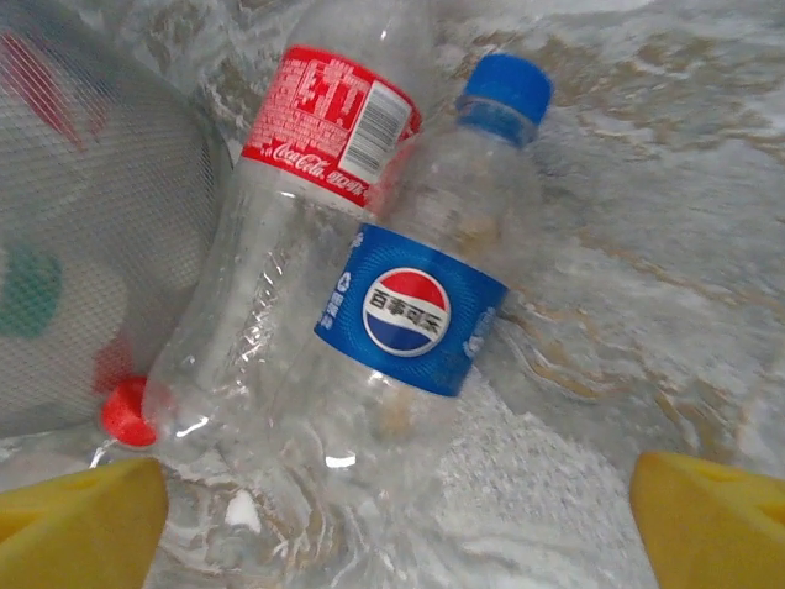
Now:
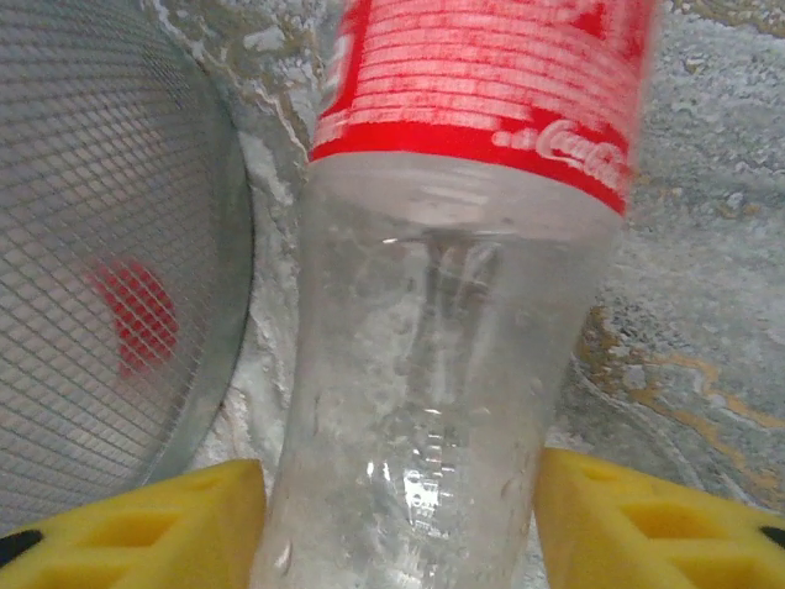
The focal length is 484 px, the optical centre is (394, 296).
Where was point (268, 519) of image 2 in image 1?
moved
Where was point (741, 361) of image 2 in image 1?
[542, 284]
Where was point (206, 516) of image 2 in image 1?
on the gripper
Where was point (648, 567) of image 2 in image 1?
on the gripper
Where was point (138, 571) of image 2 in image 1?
on the gripper
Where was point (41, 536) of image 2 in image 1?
on the gripper
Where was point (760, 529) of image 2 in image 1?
on the gripper
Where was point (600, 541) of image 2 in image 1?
on the gripper
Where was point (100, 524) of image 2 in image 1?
on the gripper
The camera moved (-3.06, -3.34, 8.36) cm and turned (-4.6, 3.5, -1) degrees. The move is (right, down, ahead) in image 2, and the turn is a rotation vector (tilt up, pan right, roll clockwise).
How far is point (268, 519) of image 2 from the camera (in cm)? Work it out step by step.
Same point in image 1: it moved, so can't triangulate
Estimated depth ≈ 9.3 cm
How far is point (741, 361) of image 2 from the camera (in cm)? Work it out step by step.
Same point in image 1: (542, 284)
Lens distortion: small
Corrected for the turn = (542, 284) rotated by (4.6, -3.5, 1) degrees = (511, 248)
Shift in x = 511 − 741 = -230 px
Pixels from centre = 511 − 394 = 117 px
Depth = (focal length × move right − pixels from centre × move ahead) ÷ shift = (484 × (-3.06) − 117 × 8.36) ÷ (-230) = (-1481.04 − 978.12) ÷ (-230) = -2459.16 ÷ (-230) = 10.7 cm
